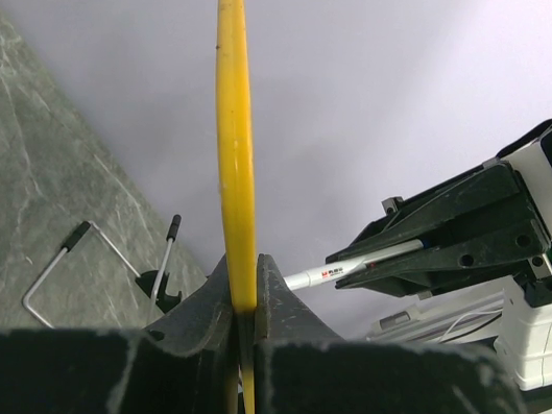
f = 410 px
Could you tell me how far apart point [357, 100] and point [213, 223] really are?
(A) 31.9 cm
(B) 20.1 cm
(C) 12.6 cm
A

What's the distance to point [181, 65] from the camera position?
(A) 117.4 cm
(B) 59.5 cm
B

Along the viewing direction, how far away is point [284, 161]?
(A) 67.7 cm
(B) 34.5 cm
A

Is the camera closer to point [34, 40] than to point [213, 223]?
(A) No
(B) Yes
B

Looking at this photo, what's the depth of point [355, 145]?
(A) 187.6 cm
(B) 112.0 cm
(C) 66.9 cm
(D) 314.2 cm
C

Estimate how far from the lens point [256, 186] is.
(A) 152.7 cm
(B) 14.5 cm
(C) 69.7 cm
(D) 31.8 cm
C

